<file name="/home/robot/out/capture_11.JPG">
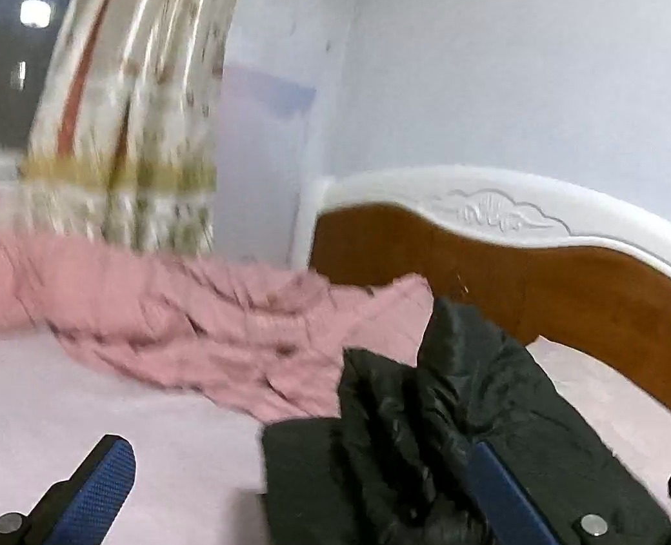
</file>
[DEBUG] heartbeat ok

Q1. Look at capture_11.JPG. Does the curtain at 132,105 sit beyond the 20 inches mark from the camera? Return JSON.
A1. {"value": true}

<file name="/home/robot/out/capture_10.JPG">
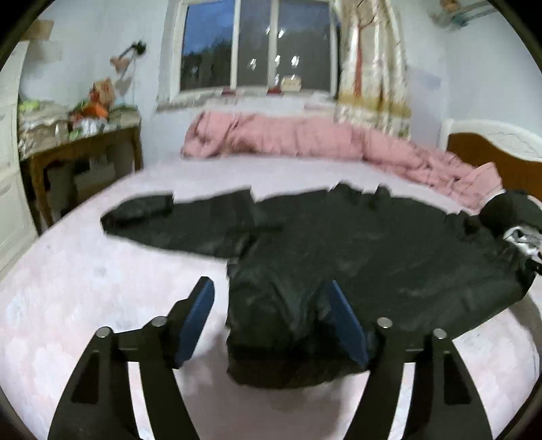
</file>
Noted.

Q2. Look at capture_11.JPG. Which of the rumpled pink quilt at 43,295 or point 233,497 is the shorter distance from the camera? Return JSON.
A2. {"value": "point 233,497"}

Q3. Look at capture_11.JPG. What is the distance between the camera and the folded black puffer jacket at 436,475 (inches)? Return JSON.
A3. {"value_in": 7}

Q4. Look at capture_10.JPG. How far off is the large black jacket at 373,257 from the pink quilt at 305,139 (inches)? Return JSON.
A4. {"value_in": 33}

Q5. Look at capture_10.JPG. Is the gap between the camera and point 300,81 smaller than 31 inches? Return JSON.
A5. {"value": false}

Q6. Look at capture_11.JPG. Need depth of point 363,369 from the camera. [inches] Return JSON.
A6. {"value_in": 10}

